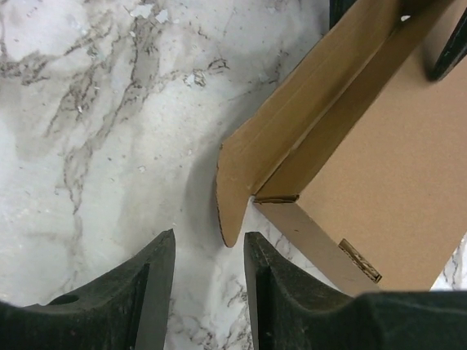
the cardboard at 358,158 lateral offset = right 7 centimeters
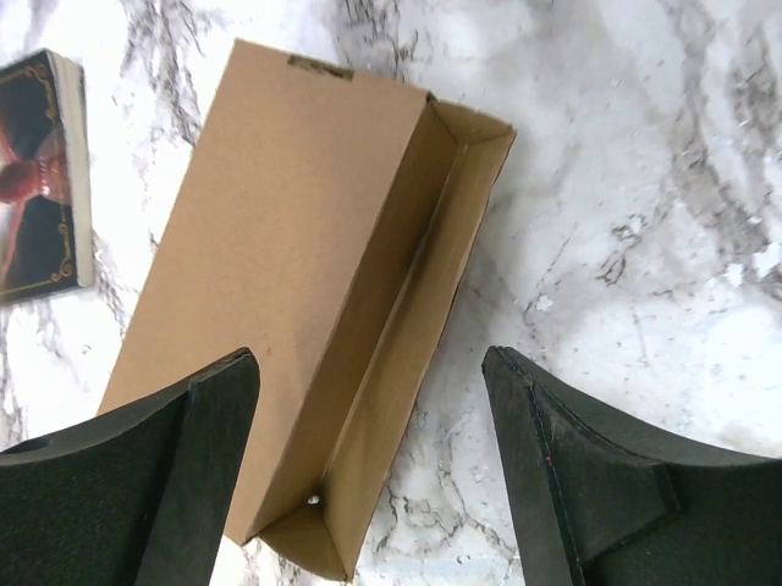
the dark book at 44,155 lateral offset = left 21 centimeters
